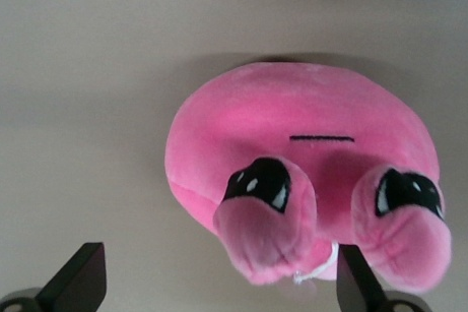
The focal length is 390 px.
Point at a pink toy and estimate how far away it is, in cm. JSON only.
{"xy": [268, 182], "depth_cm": 18.0}
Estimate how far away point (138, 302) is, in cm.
43.5
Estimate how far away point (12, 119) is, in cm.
34.9
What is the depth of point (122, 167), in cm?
36.8
